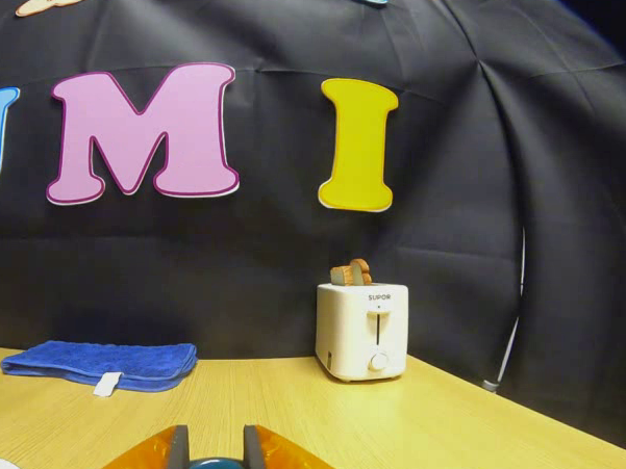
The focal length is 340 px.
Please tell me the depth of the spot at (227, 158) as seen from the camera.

62.1 cm

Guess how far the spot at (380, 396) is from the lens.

44.3 cm

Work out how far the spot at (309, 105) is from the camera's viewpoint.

65.4 cm

